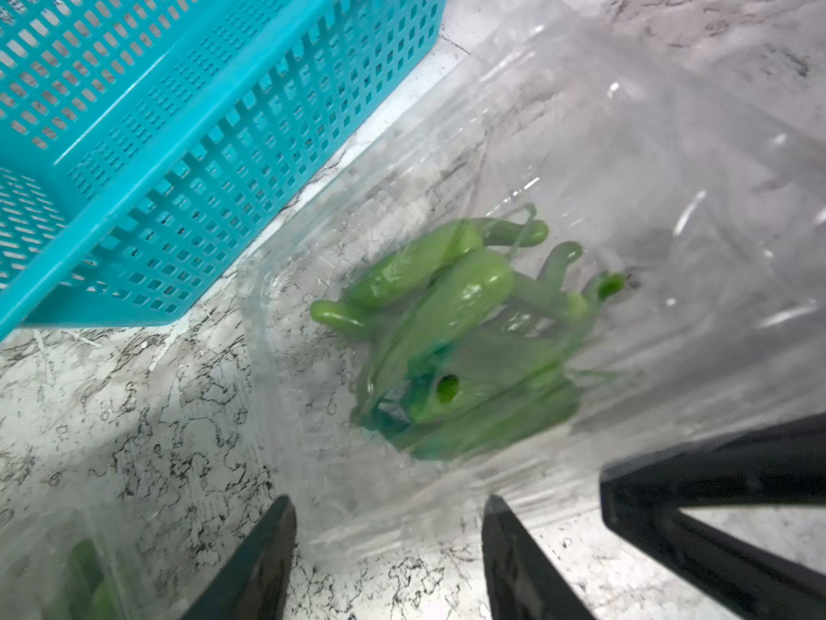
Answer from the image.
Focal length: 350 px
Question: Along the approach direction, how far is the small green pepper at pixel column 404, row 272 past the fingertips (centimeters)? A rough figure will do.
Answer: Close to 9cm.

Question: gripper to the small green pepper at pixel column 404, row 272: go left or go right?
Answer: I'd say right.

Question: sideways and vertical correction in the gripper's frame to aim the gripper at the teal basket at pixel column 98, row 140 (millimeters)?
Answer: Go 231mm to the left and 79mm up.

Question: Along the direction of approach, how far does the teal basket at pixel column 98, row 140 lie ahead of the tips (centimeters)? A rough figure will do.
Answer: Approximately 25cm.

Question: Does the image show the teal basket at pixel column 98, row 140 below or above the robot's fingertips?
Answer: In the image, the teal basket at pixel column 98, row 140 is above the robot's fingertips.

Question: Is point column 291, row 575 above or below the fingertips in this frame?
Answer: Point column 291, row 575 appears below the fingertips in the frame.

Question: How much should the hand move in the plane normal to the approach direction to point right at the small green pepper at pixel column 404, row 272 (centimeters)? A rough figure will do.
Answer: It's 1cm to the right and 3cm up.

